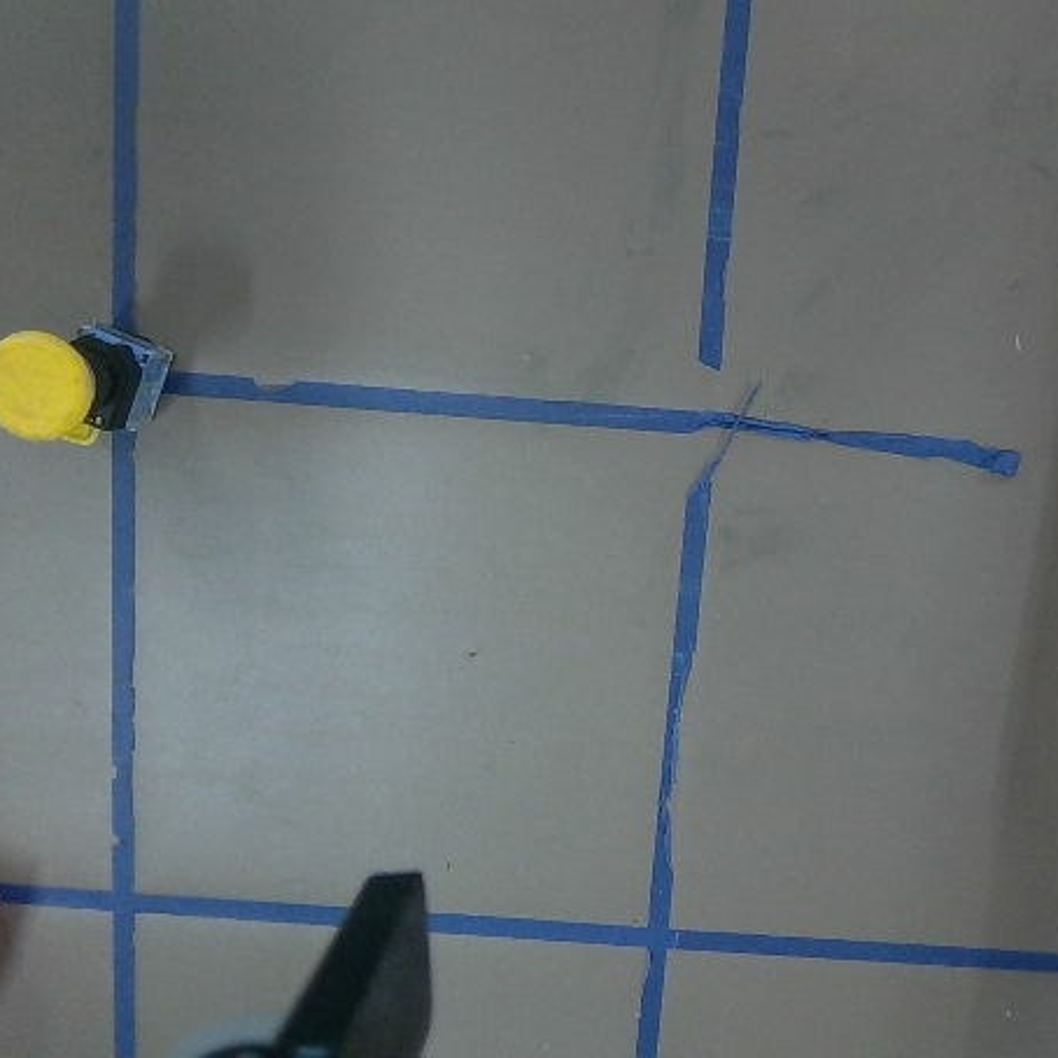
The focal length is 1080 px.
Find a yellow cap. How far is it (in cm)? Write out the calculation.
Pixel: (36, 376)
Edge pixels: (38, 332), (38, 439)
Size in the image = 439 - 332 = 107 px
True size: about 3.7 cm
Distance = focal length * true size / size in the image = 1080 * 3.7 / 107 = 37.3 cm
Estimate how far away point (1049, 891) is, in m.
0.490
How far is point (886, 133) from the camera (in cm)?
43.7
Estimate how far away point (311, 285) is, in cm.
44.4
